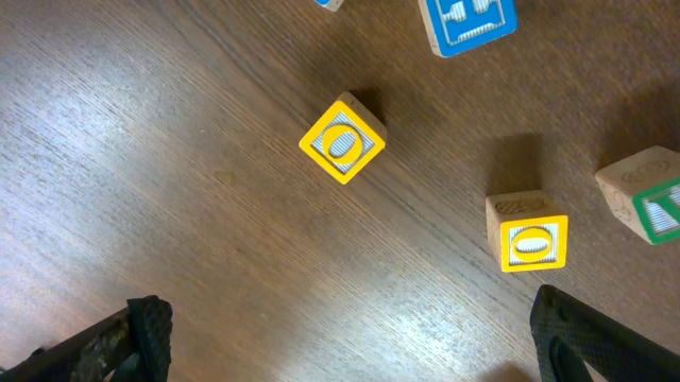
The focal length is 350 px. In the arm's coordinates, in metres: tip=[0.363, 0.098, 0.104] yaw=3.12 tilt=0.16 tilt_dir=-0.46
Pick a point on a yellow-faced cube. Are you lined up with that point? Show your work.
Yellow-faced cube: pixel (343, 141)
Where the gripper would land: (366, 176)
Error right in the picture ~ -0.010 m
Error up in the picture ~ 0.027 m
Picture right, in the arm's axes = (cos(yaw), sin(yaw)) = (cos(3.12), sin(3.12)) = (-1.000, 0.022)
Picture up, in the arm's axes = (-sin(yaw), cos(yaw)) = (-0.022, -1.000)
Move = error right * picture right + error up * picture up = -0.010 * (-1.000, 0.022) + 0.027 * (-0.022, -1.000) = (0.009, -0.027) m
Goal = tip + move = (0.363, 0.098) + (0.009, -0.027) = (0.372, 0.071) m
Distance to move = sqrt(0.009**2 + (-0.027)**2) = 0.028 m
Lined up (within 0.02 m)? 0.028 >= 0.02, so no
